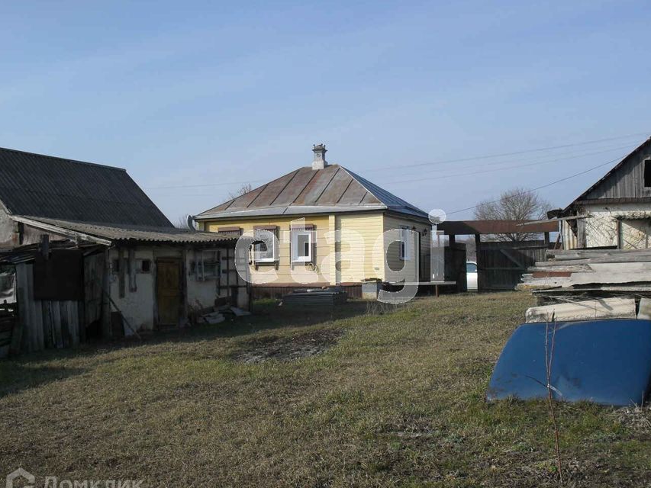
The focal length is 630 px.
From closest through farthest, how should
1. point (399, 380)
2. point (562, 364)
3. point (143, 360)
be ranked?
point (562, 364) → point (399, 380) → point (143, 360)

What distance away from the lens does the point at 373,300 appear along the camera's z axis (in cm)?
1994

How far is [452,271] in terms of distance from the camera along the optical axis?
23014 millimetres

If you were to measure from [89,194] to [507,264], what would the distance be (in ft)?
46.0

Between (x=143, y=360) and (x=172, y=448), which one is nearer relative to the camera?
(x=172, y=448)

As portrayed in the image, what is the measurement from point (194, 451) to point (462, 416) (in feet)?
8.41

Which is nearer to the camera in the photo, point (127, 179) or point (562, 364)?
point (562, 364)

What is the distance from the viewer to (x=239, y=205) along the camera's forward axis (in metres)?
23.5

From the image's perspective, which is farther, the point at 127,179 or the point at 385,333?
the point at 127,179

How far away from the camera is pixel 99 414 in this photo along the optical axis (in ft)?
23.6

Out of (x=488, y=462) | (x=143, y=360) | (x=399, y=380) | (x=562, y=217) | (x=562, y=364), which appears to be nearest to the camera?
(x=488, y=462)

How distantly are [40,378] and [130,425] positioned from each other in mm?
3642

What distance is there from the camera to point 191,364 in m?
10.0

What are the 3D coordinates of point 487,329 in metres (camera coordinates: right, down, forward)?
(3.05, 1.60, 11.73)

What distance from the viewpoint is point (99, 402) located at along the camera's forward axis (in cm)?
777

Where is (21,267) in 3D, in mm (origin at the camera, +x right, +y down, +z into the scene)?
(-5800, 446, 12118)

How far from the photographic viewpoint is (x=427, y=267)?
2355 centimetres

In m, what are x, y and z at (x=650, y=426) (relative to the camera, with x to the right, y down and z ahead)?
(2.84, 1.60, 5.41)

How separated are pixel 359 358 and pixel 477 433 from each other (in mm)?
4295

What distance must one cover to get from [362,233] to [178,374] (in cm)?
1247

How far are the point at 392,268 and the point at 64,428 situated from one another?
51.2ft

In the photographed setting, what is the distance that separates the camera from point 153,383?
28.7 feet

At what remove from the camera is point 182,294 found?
15.8 meters
